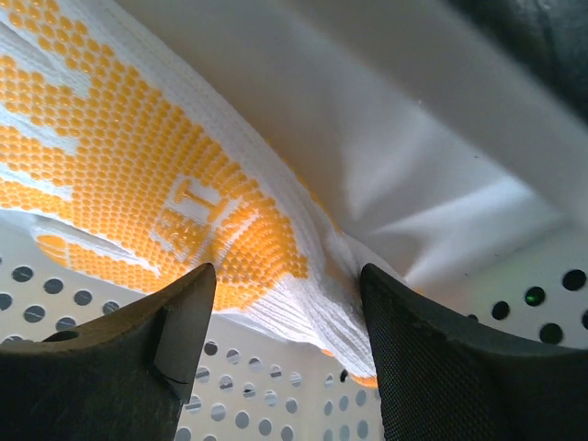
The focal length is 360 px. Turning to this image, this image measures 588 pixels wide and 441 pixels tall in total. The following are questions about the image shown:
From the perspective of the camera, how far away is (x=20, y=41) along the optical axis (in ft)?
0.309

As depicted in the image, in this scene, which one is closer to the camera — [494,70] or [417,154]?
[494,70]

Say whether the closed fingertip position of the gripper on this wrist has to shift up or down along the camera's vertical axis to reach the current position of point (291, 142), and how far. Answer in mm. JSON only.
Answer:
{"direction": "up", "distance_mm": 48}

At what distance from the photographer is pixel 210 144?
11.1cm

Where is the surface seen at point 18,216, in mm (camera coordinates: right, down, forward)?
(-133, -4, 172)

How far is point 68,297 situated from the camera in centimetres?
18.4

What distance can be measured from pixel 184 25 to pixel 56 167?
0.070 m

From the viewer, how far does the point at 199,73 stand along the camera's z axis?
112 millimetres

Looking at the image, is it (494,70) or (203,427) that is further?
(203,427)

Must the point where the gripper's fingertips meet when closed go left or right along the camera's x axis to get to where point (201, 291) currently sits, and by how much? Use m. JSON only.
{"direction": "left", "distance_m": 0.030}

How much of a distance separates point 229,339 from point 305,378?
56mm

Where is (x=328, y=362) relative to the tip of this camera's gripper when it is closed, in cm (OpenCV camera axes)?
(2.4, 6.7, 7.6)

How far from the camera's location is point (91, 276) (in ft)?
0.600

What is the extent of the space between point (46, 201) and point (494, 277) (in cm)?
19.3

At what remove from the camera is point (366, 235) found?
15.6 cm

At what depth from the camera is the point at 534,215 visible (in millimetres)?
136

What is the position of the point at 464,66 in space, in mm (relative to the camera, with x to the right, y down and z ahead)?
(48, -44, 100)

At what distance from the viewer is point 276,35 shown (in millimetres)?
101

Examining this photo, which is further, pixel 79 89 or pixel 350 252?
pixel 350 252

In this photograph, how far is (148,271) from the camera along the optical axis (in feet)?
0.556

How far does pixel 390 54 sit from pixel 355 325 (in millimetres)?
96

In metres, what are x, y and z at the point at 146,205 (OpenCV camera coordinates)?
(-0.057, -0.007, 0.137)

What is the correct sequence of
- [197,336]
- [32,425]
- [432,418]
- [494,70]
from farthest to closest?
[197,336] → [494,70] → [432,418] → [32,425]

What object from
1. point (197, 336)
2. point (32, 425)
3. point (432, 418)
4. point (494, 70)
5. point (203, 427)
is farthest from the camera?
point (203, 427)

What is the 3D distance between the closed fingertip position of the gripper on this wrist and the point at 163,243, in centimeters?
5.3

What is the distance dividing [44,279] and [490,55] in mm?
213
